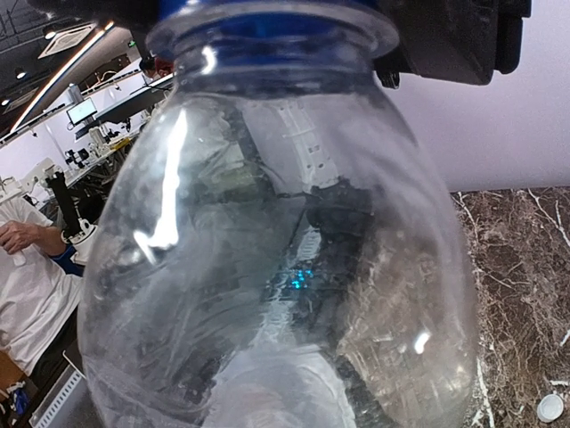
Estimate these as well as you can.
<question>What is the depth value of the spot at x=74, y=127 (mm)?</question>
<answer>2677 millimeters</answer>
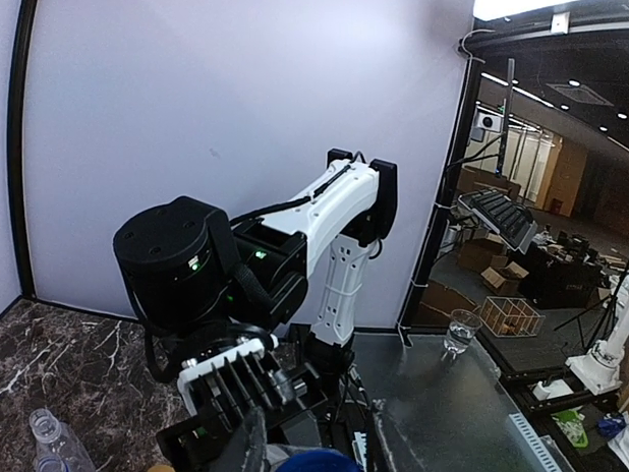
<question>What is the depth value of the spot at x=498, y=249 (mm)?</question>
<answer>3359 millimeters</answer>
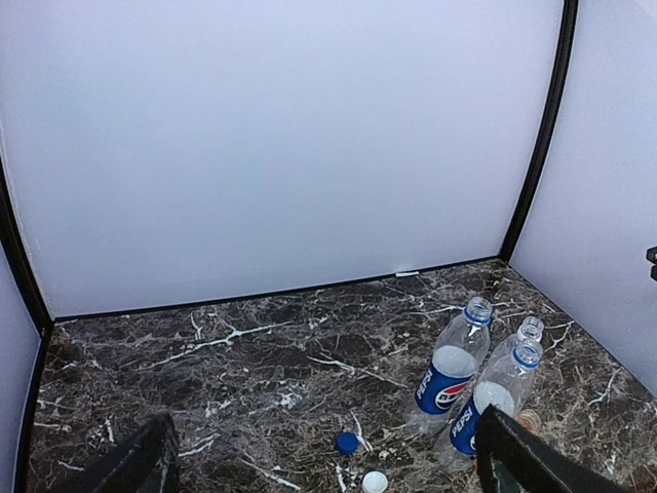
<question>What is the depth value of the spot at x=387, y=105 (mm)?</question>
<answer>613 millimeters</answer>
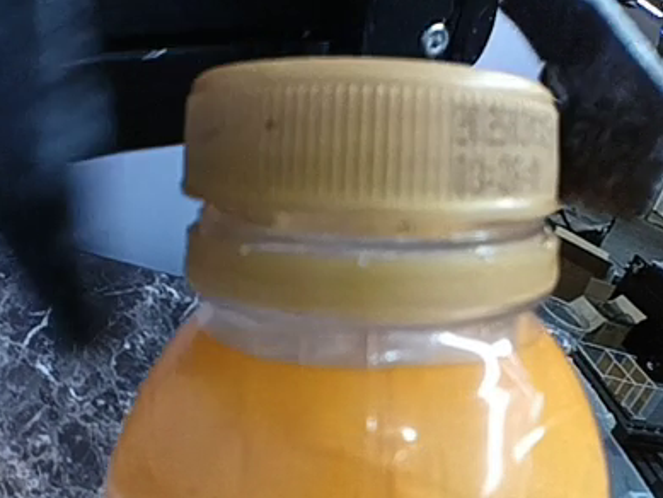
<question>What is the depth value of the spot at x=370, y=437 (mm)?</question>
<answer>49 millimeters</answer>
